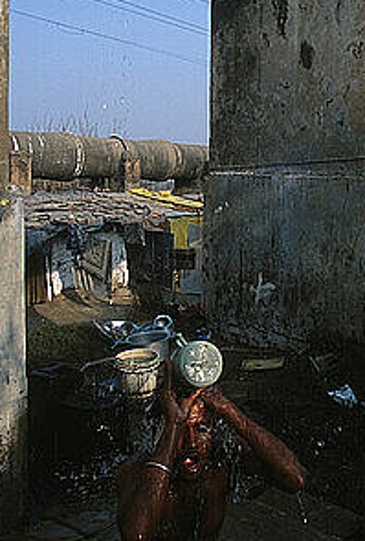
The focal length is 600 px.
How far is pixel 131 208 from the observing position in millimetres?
11189

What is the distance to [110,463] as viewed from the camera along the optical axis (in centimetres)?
331

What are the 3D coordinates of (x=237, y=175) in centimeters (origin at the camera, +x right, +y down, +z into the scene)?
(47, -82, 503)

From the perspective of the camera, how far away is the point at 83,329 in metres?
6.19

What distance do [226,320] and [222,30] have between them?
253cm

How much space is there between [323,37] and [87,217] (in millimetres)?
5589

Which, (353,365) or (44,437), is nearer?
(44,437)

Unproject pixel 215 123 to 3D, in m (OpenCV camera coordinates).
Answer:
(0.30, -1.31, 5.23)

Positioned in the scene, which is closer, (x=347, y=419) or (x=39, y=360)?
(x=347, y=419)

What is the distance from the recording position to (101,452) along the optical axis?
3.39m

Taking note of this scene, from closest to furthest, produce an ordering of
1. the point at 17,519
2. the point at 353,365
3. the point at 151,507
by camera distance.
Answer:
the point at 151,507 → the point at 17,519 → the point at 353,365

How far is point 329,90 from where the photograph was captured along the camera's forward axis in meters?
4.39

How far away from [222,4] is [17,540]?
4.25 metres

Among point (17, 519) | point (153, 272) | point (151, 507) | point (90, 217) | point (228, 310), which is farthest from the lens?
point (153, 272)

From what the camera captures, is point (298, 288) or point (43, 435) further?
point (298, 288)

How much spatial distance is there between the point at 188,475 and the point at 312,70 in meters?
3.58

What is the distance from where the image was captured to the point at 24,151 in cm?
1386

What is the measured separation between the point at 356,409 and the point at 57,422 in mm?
1742

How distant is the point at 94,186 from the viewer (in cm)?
1652

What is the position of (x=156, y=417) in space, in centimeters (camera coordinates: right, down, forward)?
(-14, 89, 387)

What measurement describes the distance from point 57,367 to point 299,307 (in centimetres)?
195

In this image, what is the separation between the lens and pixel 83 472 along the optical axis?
10.6ft

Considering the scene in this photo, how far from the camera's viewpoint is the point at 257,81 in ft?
16.0
